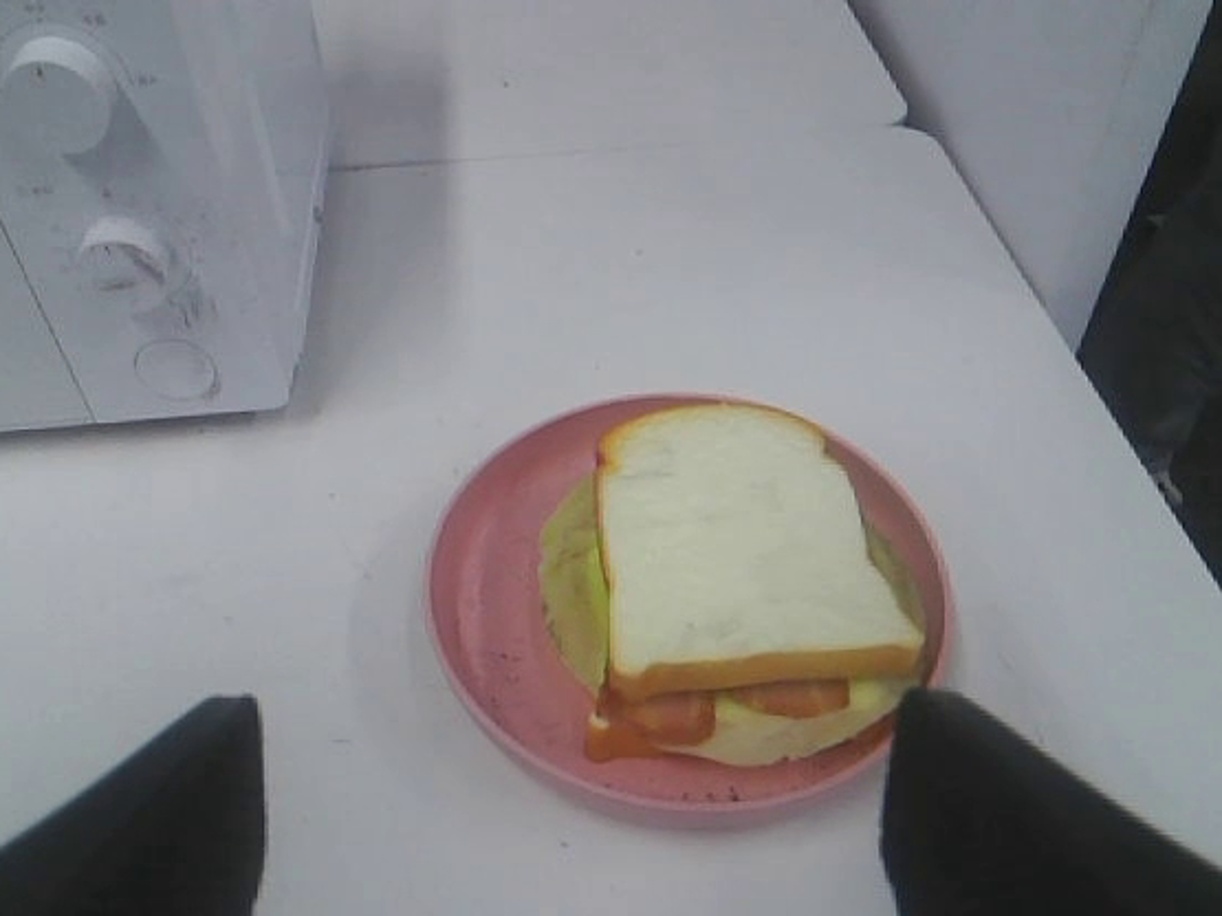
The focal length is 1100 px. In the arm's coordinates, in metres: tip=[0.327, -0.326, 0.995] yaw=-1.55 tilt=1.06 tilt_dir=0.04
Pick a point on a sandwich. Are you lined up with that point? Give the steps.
Sandwich: pixel (743, 549)
Where the gripper would land if lowered straight down: below the picture
Offset right in the picture ≈ 0.066 m
Offset up in the picture ≈ 0.198 m
Picture right, in the arm's axes = (cos(yaw), sin(yaw)) = (cos(-1.55), sin(-1.55)) = (0.021, -1.000)
Picture up, in the arm's axes = (-sin(yaw), cos(yaw)) = (1.000, 0.021)
Move = offset right × picture right + offset up × picture up = 0.066 × (0.021, -1.000) + 0.198 × (1.000, 0.021) = (0.199, -0.062) m
Goal = tip + move = (0.327, -0.326) + (0.199, -0.062) = (0.526, -0.388) m
Distance to move = √(0.199² + (-0.062)²) = 0.208 m
Lined up (within 0.02 m)? 0.208 ≥ 0.02, so no
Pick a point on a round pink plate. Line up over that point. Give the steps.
Round pink plate: pixel (496, 595)
Where the gripper would land if lowered straight down: below the picture
Offset right in the picture ≈ -0.032 m
Offset up in the picture ≈ 0.214 m
Picture right, in the arm's axes = (cos(yaw), sin(yaw)) = (cos(-1.55), sin(-1.55)) = (0.021, -1.000)
Picture up, in the arm's axes = (-sin(yaw), cos(yaw)) = (1.000, 0.021)
Move = offset right × picture right + offset up × picture up = -0.032 × (0.021, -1.000) + 0.214 × (1.000, 0.021) = (0.213, 0.036) m
Goal = tip + move = (0.327, -0.326) + (0.213, 0.036) = (0.540, -0.290) m
Distance to move = √(0.213² + 0.036²) = 0.216 m
Already lined up (within 0.02 m)? 0.216 ≥ 0.02, so no
